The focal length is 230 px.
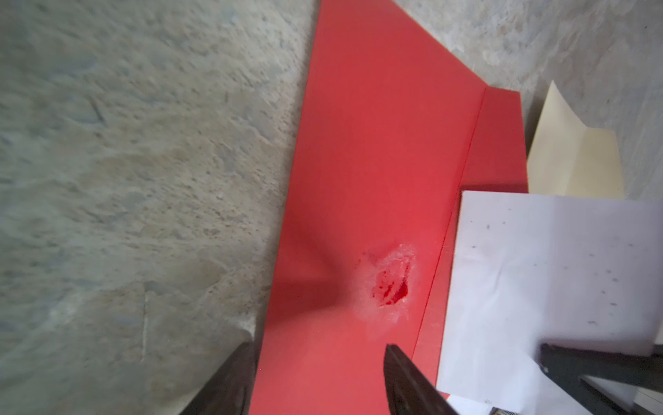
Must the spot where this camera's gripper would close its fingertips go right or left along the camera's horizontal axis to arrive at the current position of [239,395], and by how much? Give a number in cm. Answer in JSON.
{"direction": "left", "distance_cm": 2.4}

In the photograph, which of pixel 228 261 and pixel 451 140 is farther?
pixel 451 140

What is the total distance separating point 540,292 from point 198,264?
0.173m

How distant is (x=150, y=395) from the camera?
8.2 cm

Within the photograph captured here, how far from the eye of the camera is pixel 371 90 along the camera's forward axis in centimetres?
9.6

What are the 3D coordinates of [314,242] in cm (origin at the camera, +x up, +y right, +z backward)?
(-0.8, -0.2, -9.7)

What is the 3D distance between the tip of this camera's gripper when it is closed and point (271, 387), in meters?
0.028

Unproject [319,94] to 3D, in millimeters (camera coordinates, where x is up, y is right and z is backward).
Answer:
(44, 0, -87)

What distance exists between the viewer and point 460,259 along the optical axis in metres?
0.143

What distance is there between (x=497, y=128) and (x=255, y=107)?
0.476 feet

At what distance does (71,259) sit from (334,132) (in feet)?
0.297

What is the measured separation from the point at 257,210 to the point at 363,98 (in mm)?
60

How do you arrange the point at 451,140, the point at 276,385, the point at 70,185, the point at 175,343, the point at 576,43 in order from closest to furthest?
the point at 70,185 → the point at 175,343 → the point at 276,385 → the point at 451,140 → the point at 576,43

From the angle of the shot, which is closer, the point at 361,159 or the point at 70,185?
the point at 70,185

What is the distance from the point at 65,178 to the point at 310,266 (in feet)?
0.259

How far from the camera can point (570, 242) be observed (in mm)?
122

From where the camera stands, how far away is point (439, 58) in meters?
0.110

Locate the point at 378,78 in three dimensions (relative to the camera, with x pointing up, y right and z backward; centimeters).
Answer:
(5.6, 2.4, -9.7)

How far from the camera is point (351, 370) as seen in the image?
122mm

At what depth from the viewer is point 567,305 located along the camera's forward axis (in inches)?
4.90

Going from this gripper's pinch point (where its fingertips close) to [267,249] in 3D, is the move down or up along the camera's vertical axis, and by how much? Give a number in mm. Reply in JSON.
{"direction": "up", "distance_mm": 40}

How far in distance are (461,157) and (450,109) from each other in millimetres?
27

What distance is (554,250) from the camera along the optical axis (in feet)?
0.410

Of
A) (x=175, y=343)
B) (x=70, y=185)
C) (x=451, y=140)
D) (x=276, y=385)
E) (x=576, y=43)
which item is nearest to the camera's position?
(x=70, y=185)

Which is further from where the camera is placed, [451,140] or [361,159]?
[451,140]

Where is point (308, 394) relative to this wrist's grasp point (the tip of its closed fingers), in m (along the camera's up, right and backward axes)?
(-0.027, -0.005, -0.018)

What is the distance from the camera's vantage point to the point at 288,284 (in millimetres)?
96
